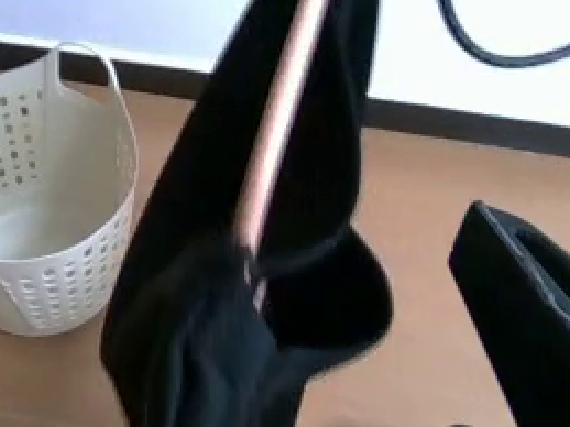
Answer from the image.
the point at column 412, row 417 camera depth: 1.30 meters
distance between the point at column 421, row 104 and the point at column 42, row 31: 0.87 meters
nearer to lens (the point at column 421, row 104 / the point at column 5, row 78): The point at column 5, row 78
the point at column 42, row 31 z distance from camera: 1.55 meters
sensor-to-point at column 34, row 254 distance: 1.34 meters
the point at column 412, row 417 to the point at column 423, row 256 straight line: 0.36 meters
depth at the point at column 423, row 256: 1.54 meters
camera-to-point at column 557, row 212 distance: 1.65 meters
